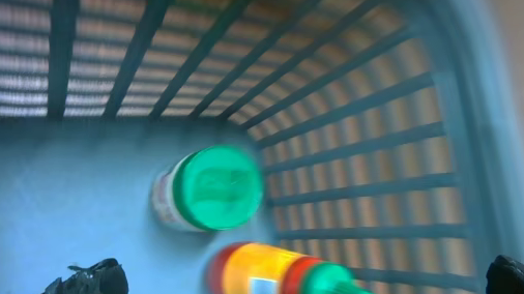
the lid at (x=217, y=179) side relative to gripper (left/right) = left
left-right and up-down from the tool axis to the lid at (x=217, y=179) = left: 7.2 cm, then down: 5.4 cm
